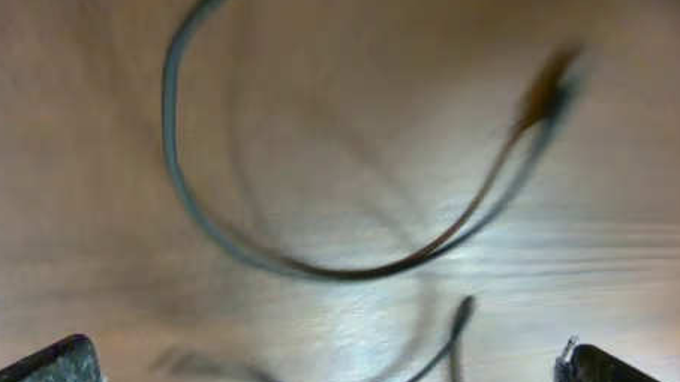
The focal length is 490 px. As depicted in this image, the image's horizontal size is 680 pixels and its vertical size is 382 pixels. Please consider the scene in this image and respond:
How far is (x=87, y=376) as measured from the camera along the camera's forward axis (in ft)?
0.295

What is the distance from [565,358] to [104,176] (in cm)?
36.4

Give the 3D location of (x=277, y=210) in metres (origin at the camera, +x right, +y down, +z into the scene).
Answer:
(-0.029, 0.009, 0.226)

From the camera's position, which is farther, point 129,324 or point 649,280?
point 649,280

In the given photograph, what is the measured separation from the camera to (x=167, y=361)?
0.238 meters

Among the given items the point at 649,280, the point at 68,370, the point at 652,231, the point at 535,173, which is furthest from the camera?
the point at 649,280

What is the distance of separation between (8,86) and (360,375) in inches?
9.30

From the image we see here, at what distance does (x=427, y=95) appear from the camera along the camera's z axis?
23.0 cm

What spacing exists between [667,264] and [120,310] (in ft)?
1.302

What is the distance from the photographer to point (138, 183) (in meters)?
0.196

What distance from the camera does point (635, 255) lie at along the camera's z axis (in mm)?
360

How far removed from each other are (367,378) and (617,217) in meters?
0.201

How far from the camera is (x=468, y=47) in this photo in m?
0.228

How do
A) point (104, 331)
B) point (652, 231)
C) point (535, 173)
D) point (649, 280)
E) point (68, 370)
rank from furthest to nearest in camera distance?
point (649, 280), point (652, 231), point (535, 173), point (104, 331), point (68, 370)

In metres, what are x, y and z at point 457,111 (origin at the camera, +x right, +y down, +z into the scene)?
(0.058, -0.039, 0.241)

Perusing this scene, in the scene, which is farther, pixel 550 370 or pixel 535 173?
pixel 550 370

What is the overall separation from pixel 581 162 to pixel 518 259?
0.233 ft

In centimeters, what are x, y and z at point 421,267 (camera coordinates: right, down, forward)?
(4.7, 4.4, 27.9)

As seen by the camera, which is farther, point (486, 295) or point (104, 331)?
point (486, 295)

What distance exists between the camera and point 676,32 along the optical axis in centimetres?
27.7

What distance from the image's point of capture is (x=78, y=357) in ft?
0.284

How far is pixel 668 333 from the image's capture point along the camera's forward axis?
0.440 m

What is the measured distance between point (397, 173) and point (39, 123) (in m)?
0.154
